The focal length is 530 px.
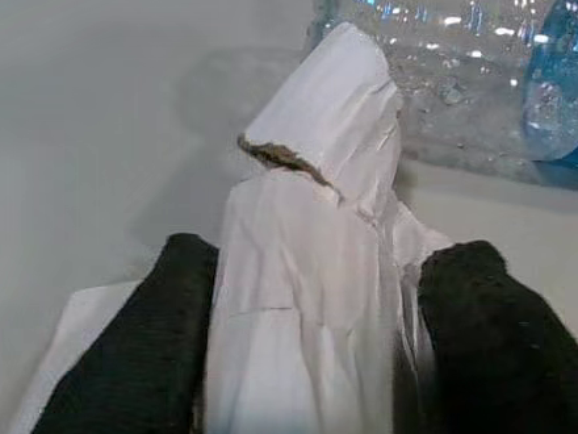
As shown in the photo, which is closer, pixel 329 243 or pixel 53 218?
pixel 329 243

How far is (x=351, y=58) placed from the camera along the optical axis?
0.109 m

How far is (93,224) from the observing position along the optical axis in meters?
0.121

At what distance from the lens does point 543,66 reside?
120 millimetres

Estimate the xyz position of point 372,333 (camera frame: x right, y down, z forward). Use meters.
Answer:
(0.013, 0.018, 0.080)

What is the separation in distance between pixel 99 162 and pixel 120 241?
2.5cm

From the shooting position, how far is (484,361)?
0.070 metres

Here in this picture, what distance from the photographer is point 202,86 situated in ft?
0.491

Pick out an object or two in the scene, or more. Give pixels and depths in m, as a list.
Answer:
- plastic bottle [501,25]: 0.120 m
- crumpled white paper [318,211]: 0.087 m

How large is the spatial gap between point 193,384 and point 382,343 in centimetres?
3.1

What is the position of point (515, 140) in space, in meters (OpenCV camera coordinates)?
(0.055, -0.019, 0.130)

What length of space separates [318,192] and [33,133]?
0.084 metres

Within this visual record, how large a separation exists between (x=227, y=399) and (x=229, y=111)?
97 millimetres

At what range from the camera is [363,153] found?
0.102 m

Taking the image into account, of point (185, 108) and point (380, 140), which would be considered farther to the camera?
point (185, 108)

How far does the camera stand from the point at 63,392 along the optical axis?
6.1cm

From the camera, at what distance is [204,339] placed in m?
0.070

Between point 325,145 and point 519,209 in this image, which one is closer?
point 325,145
